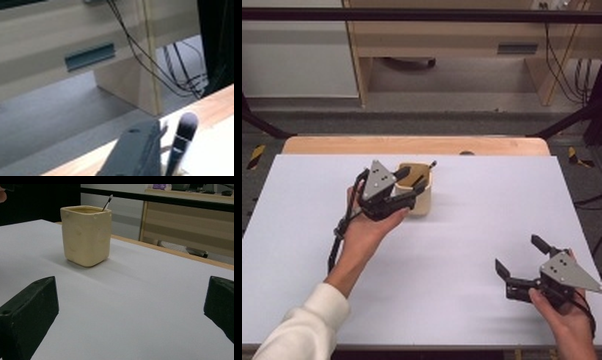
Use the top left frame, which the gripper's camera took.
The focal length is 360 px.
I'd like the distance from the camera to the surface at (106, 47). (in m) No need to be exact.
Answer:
1.55
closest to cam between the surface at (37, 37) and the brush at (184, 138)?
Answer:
brush at (184, 138)
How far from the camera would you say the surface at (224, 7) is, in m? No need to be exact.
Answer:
1.34
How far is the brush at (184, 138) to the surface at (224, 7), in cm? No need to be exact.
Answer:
126
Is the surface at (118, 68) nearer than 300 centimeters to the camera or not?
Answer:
yes
